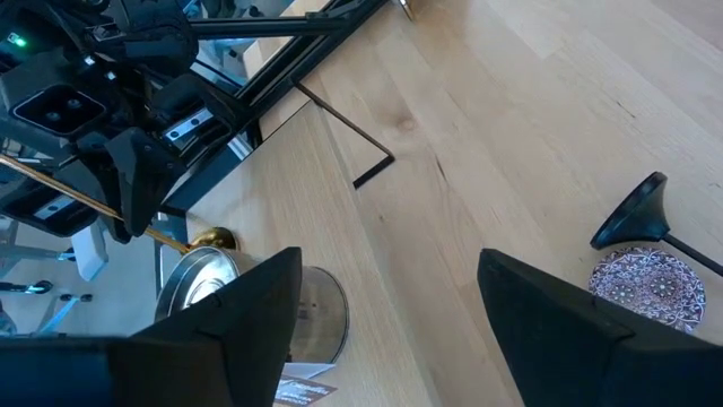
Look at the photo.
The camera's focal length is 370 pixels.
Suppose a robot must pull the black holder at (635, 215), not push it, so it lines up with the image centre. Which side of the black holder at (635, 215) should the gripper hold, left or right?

left

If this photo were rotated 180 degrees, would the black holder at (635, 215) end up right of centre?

no

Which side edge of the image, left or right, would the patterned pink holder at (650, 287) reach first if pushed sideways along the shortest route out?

right

